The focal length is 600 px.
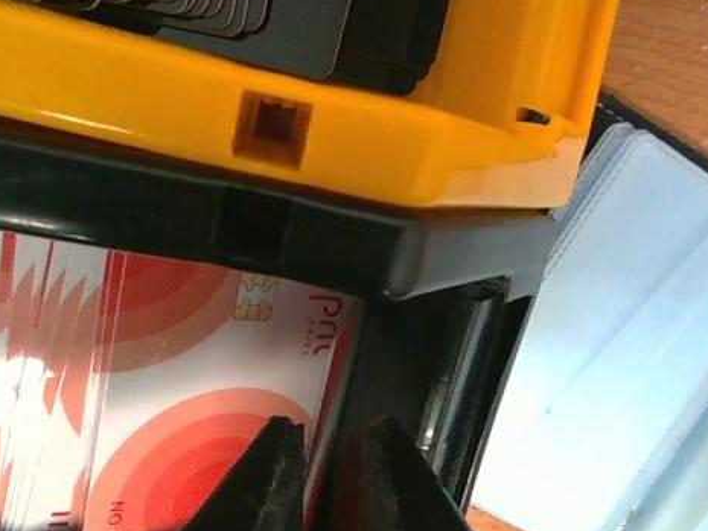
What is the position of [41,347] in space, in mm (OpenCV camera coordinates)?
(-60, 16, 112)

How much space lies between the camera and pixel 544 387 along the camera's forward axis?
14.8cm

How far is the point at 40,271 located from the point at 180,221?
6.2 centimetres

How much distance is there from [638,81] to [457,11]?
55mm

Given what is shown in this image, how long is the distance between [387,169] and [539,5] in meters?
0.050

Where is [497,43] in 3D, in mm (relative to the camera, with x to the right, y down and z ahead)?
(24, -38, 100)

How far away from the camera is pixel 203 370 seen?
4.76 inches

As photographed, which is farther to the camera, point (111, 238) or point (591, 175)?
point (591, 175)

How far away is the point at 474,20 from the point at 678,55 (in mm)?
64

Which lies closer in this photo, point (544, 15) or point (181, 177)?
point (181, 177)

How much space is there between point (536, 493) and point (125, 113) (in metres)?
0.141

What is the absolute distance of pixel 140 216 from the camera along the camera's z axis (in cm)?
6.0

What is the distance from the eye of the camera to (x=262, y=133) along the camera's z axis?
62 millimetres

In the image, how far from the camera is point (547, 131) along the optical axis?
0.095 meters

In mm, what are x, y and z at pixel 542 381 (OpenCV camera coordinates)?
(46, 28, 148)

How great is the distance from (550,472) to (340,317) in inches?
2.87

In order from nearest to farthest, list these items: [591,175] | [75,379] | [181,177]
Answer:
1. [181,177]
2. [75,379]
3. [591,175]

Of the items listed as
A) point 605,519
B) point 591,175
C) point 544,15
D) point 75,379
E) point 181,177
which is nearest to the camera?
point 181,177

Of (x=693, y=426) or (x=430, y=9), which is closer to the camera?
(x=430, y=9)

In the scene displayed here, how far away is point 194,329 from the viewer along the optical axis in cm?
11.8

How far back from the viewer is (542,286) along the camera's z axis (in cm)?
14.1

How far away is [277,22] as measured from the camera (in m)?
0.113

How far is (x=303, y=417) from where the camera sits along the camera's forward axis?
134 mm
